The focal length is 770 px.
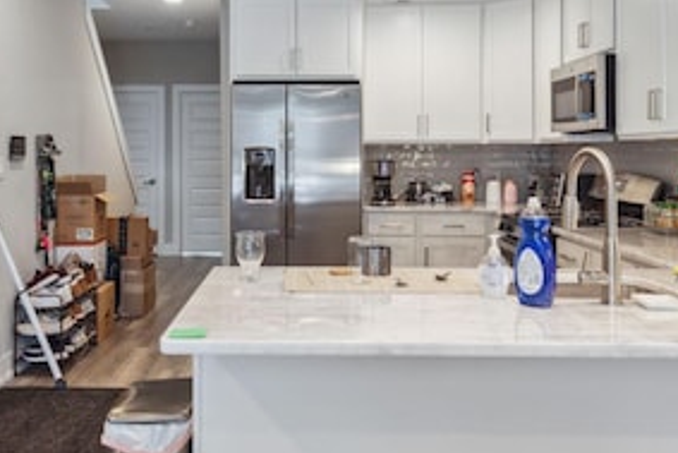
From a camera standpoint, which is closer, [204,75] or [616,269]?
[616,269]

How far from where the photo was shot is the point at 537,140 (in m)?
5.22

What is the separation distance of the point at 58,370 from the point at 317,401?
9.28 ft

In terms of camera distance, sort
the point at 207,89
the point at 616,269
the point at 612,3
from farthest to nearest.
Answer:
the point at 207,89, the point at 612,3, the point at 616,269

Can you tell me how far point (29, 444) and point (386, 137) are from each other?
3.10 metres

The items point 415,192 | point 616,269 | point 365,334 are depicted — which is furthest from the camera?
point 415,192

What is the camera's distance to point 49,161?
4.60m

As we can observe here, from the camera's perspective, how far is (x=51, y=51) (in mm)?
4728

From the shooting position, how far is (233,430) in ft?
5.92

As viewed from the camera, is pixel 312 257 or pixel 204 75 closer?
pixel 312 257

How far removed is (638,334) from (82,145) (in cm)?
452

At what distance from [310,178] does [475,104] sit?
1268 millimetres

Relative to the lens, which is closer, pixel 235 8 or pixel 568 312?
pixel 568 312

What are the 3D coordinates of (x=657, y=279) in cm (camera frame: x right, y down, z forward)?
(106, 17, 268)

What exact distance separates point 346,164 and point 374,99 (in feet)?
1.78

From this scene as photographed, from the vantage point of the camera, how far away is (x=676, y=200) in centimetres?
399

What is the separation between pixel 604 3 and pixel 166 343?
3.25 meters

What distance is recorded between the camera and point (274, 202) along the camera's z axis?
5180 mm

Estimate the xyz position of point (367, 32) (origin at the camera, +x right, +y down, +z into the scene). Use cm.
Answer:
(19, -137, 532)

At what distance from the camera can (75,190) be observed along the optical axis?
487cm

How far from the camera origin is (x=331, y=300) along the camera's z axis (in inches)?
80.4

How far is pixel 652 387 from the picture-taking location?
181 cm

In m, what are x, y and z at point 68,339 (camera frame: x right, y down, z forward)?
(-1.60, 0.65, 4.47)
